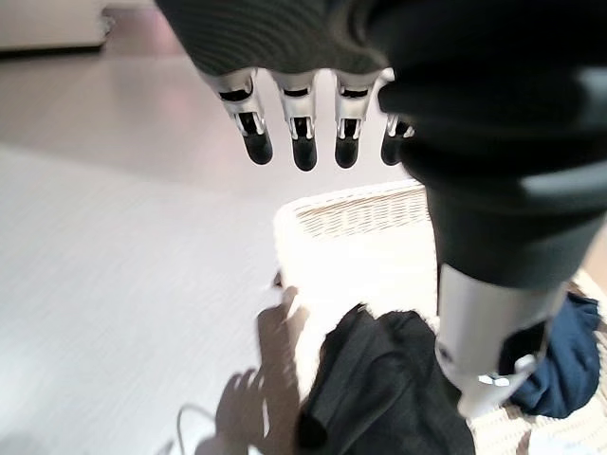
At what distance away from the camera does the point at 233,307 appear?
0.340 meters

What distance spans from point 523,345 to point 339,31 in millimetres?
92

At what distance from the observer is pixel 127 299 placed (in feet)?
1.117

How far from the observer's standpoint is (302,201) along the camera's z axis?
0.357 m

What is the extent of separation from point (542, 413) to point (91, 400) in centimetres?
42.2

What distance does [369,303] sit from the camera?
348mm

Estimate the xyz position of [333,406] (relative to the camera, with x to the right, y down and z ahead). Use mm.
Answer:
(19, 130, 239)

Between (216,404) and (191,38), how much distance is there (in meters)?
0.297

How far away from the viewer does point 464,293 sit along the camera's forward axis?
7.7 centimetres

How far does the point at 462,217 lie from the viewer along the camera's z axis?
0.209 ft

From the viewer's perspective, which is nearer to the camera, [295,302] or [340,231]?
[295,302]

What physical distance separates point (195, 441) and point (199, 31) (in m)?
0.306

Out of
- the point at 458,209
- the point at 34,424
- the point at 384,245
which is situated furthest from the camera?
the point at 384,245

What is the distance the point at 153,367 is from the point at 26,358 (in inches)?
4.99

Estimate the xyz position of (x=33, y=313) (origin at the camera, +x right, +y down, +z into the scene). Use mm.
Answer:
(-301, 75, 323)

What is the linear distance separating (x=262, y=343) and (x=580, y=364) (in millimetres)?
308

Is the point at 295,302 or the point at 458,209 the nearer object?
the point at 458,209

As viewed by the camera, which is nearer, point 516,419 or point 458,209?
point 458,209

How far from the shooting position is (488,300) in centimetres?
7.4

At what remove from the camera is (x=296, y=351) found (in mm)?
261

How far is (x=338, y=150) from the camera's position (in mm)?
178

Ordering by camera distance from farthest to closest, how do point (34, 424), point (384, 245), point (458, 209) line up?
point (384, 245), point (34, 424), point (458, 209)

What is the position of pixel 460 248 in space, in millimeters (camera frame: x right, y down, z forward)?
(35, 1, 69)
